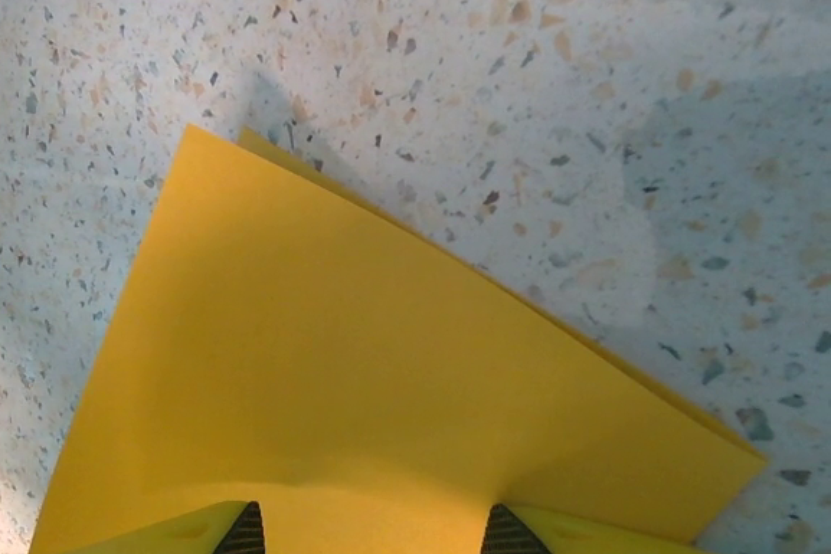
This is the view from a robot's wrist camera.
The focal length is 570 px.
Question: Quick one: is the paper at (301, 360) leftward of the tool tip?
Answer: yes

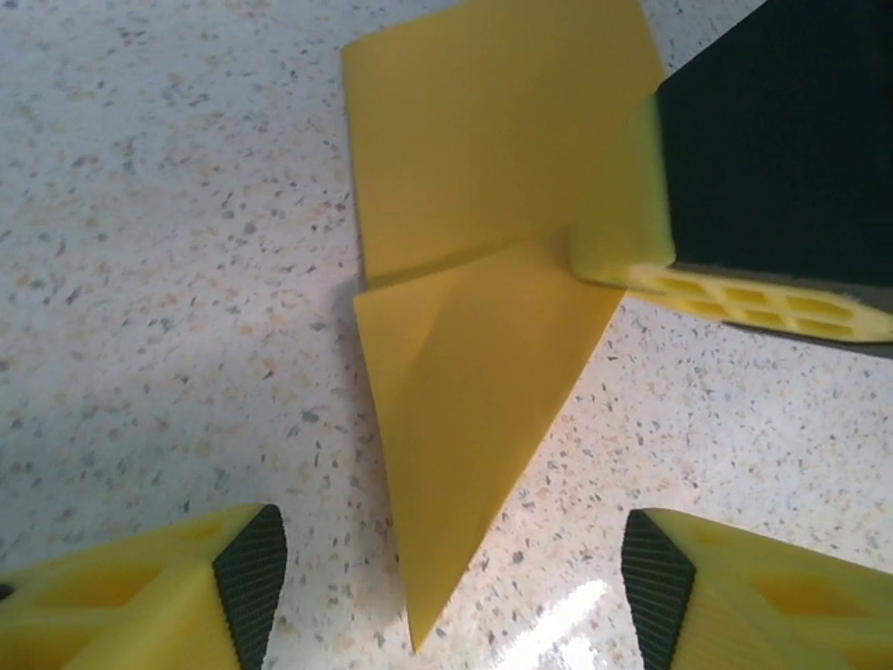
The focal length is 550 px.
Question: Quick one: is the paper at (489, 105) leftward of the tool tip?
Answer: no

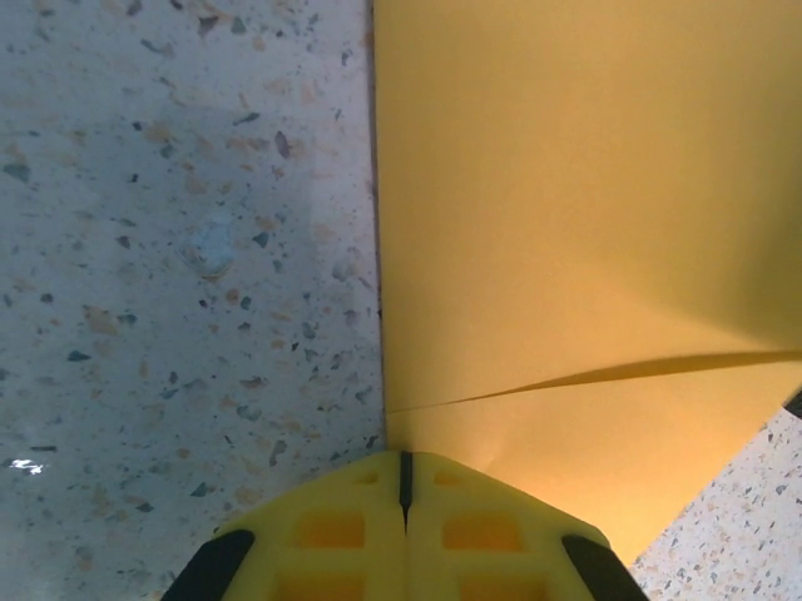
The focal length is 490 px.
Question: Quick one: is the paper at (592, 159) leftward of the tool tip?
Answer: no

